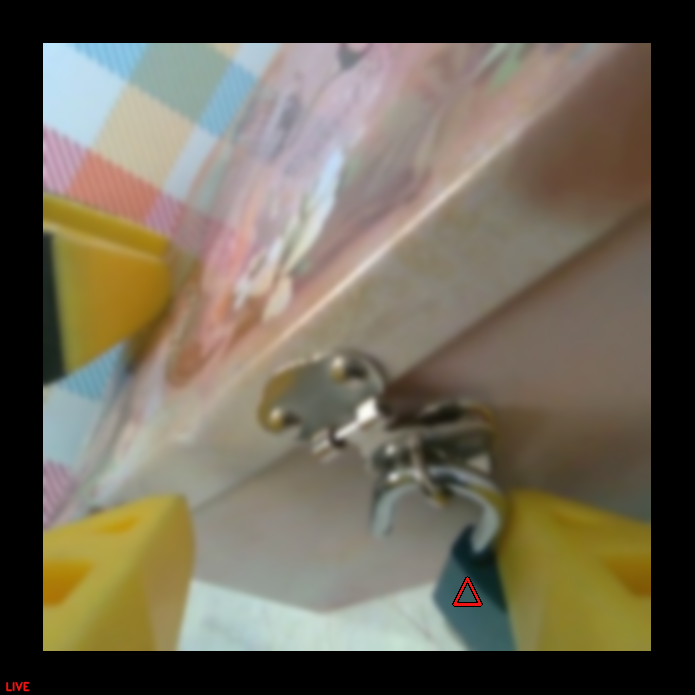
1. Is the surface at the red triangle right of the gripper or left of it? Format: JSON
{"answer": "right"}
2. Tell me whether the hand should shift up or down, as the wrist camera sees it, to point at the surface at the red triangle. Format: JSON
{"answer": "down"}
